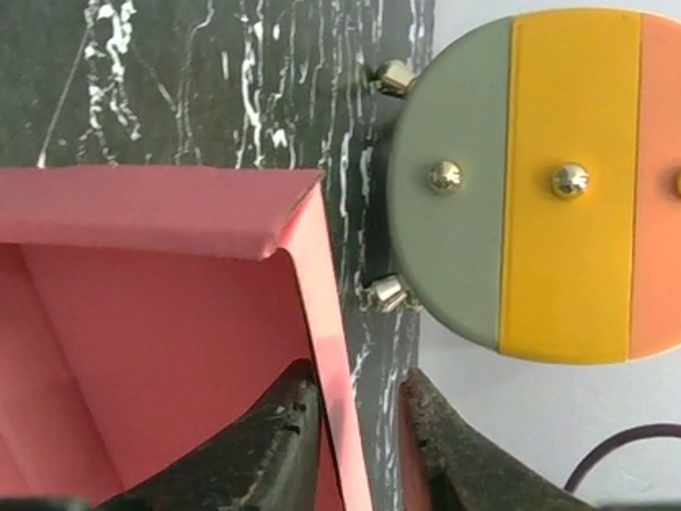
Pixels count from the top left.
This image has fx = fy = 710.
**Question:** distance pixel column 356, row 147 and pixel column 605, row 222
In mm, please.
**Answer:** I'd say 165 mm.

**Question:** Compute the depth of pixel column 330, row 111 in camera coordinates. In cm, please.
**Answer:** The depth is 41.4 cm.

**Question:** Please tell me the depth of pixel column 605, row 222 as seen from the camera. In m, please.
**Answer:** Roughly 0.436 m from the viewpoint.

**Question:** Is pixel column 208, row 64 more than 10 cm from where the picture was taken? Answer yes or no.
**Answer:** Yes

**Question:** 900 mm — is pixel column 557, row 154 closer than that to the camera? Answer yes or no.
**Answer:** Yes

